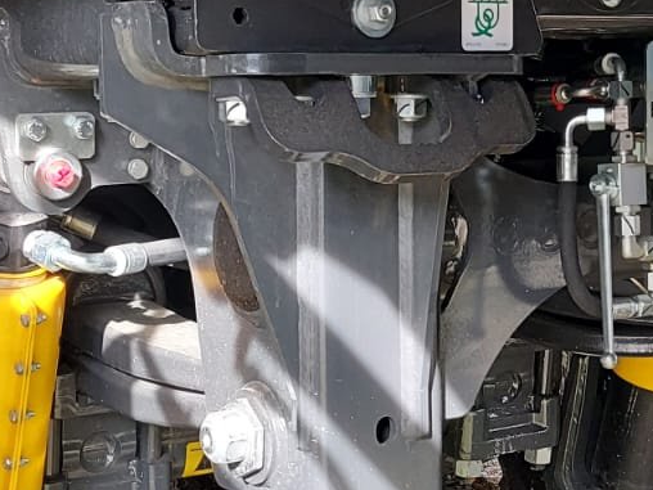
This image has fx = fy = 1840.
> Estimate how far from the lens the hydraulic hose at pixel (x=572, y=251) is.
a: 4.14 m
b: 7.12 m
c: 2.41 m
c
